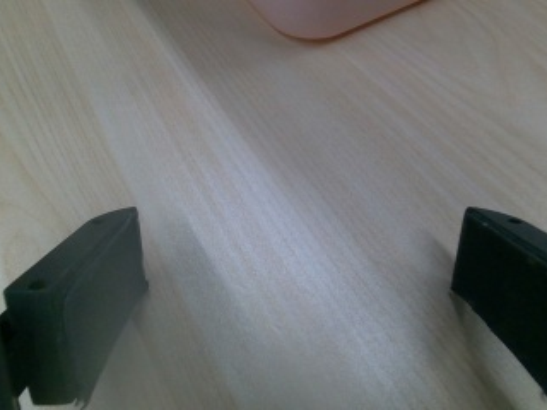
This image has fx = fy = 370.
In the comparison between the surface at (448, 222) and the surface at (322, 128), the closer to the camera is the surface at (448, 222).
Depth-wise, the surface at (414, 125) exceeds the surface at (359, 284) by 0.033 meters.
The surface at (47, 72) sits 0.174 meters from the camera.
